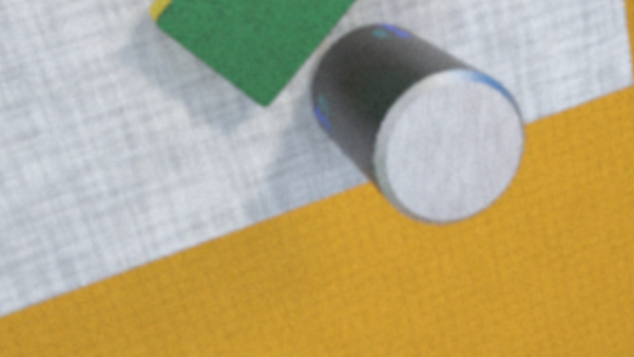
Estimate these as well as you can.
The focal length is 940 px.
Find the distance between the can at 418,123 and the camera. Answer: 0.41 m
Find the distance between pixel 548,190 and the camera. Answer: 1.49 m
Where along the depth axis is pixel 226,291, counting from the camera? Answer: 1.39 m
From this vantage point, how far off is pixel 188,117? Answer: 0.49 m
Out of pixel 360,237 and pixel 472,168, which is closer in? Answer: Pixel 472,168
